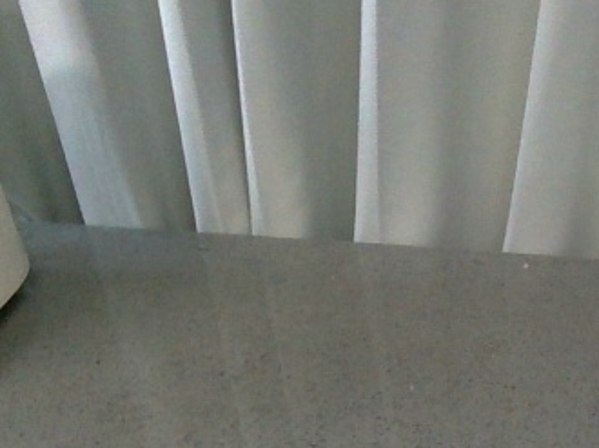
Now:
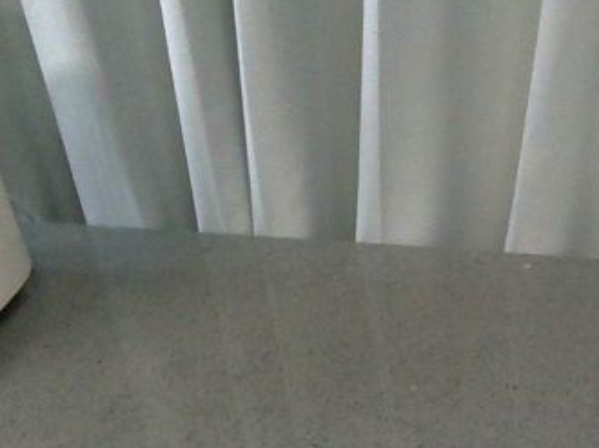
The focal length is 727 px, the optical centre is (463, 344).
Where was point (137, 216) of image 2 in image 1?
[135, 217]
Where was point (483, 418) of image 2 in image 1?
[481, 418]
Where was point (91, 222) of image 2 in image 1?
[89, 222]
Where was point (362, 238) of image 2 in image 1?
[360, 238]
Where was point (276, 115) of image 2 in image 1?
[274, 115]
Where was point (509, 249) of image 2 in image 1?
[507, 249]
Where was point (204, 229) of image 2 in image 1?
[202, 229]
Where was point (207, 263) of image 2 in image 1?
[206, 264]
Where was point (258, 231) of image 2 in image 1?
[256, 231]
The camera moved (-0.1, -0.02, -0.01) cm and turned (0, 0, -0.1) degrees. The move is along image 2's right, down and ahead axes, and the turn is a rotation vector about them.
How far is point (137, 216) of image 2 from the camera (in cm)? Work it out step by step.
In image 1: (135, 217)
Lens distortion: small
Without the rotation = (135, 217) rotated by (0, 0, 0.1) degrees = (135, 216)
Parallax in x = 135 - 137 = -2 px, too small to triangulate
Depth by eye ~ 77.2 cm
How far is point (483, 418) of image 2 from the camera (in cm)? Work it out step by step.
In image 1: (481, 418)
Lens distortion: small
Without the rotation = (481, 418) rotated by (0, 0, 0.1) degrees = (481, 418)
Parallax in x = 481 - 483 = -2 px, too small to triangulate
Depth by eye ~ 50.3 cm
